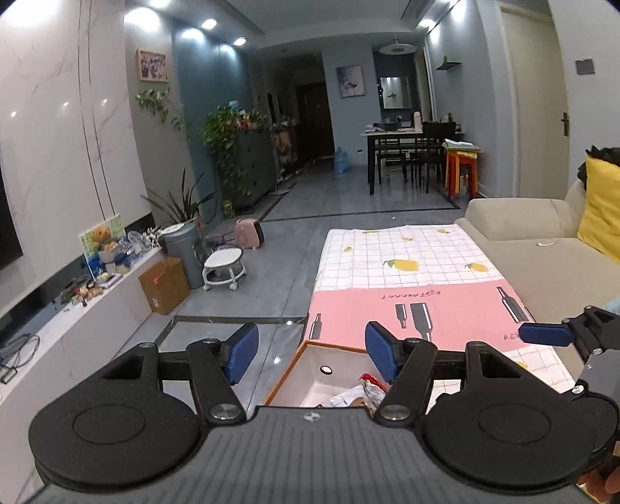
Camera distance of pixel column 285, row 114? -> About 5.27 m.
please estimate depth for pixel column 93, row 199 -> Maybe 1.36 m.
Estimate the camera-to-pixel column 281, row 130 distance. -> I'd say 5.09 m.
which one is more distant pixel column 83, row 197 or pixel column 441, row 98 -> It's pixel column 441, row 98.
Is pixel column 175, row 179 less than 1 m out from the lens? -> No
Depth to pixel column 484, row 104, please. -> About 2.15 m from the camera.
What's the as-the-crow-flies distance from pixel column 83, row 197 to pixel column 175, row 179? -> Close to 1.00 m.
